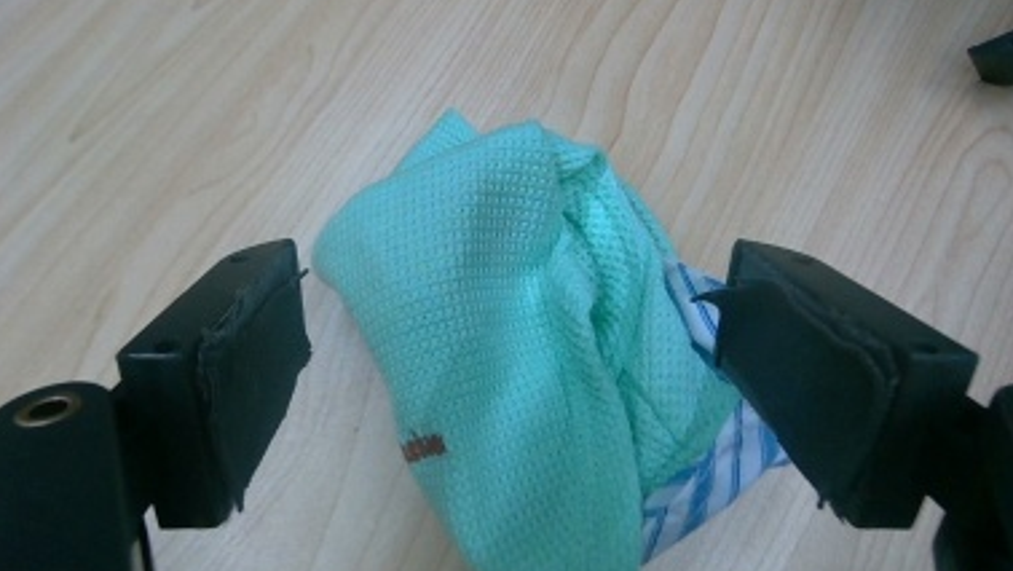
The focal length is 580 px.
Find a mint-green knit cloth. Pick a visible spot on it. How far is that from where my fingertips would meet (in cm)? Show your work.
Where the fingertips would meet: at (521, 294), depth ≈ 11.2 cm
Mint-green knit cloth: at (491, 256), depth ≈ 14.7 cm
Ahead = object depth − fingertip depth = 14.7 − 11.2 = 3.5 cm
Right of the fingertips ≈ -0.4 cm
Down from the fingertips ≈ -0.9 cm
Distance = √(ahead² + right² + down²) = √(3.5² + (-0.4)² + (-0.9)²) = 3.6 cm
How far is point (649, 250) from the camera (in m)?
0.154
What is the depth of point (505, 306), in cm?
14.4
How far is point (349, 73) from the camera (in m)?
0.229
